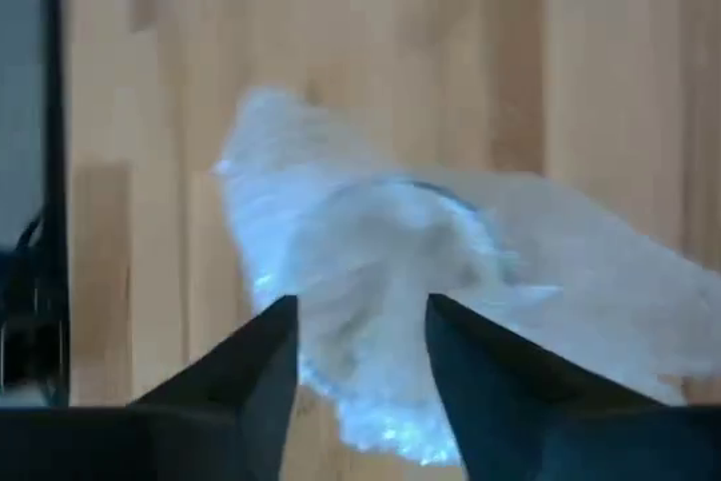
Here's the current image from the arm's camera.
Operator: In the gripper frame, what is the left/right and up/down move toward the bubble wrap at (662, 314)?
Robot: Right by 16.9 cm / down by 6.0 cm.
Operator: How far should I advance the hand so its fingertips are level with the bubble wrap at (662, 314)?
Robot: 10.4 cm.
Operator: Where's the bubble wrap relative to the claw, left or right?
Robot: Right.
